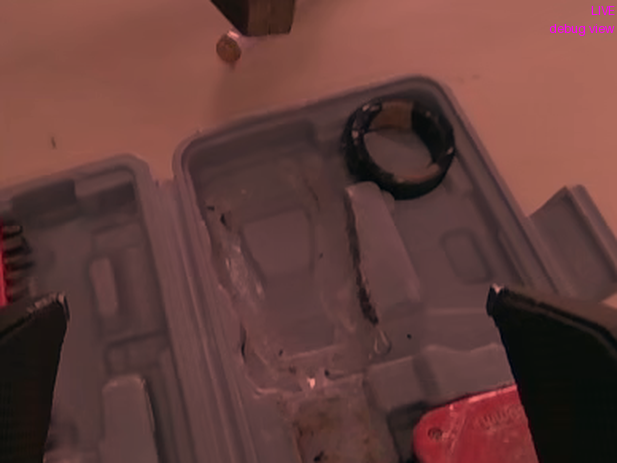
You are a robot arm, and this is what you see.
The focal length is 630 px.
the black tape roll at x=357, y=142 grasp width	5 cm
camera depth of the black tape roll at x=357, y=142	26 cm
